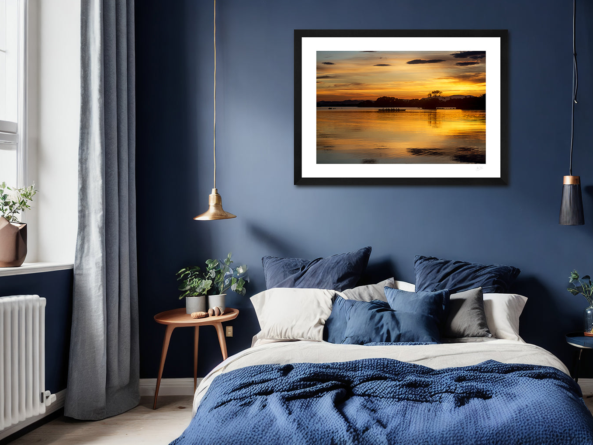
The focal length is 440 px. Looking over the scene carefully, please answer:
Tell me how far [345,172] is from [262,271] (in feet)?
3.02

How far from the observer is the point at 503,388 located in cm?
171

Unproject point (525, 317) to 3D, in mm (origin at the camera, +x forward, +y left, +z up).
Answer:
(3026, -1596, -662)

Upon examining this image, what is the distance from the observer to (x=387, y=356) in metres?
2.06

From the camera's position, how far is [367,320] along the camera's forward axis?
2.40 m

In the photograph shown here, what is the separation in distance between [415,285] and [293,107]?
1.50 meters

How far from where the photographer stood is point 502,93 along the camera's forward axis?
10.00 feet

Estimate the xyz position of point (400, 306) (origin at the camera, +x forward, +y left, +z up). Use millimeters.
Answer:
(2523, -600, -482)

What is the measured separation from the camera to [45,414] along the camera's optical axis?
265 cm

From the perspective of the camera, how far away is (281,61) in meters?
3.14

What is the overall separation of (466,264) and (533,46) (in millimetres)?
1600

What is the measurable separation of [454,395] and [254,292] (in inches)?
69.3

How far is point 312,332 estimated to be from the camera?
254 centimetres

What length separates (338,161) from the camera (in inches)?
123

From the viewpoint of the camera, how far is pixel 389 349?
2138mm

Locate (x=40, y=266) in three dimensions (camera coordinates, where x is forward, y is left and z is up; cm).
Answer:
(256, 146, -25)

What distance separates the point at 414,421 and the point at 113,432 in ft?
6.15

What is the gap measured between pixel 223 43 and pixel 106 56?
0.80 metres
